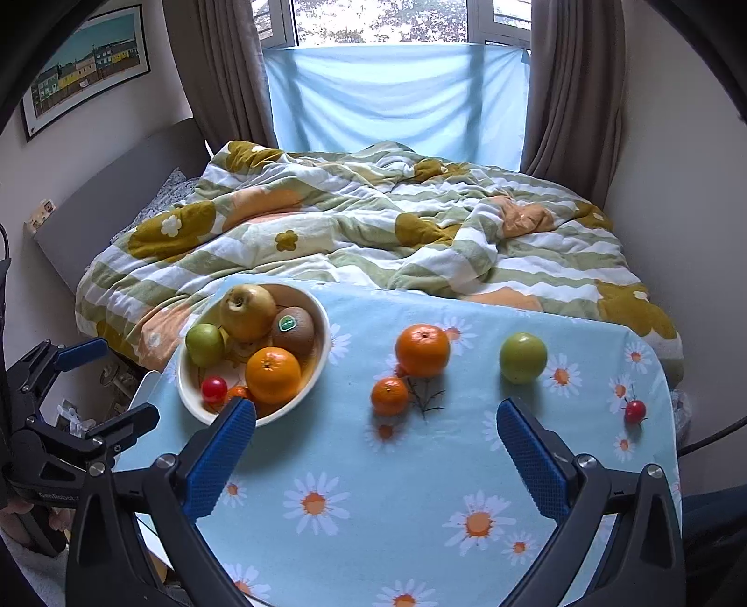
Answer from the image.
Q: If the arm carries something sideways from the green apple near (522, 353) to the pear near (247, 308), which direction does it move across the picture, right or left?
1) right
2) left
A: 2) left
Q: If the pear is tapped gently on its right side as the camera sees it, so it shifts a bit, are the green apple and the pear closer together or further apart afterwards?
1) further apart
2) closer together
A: 1) further apart
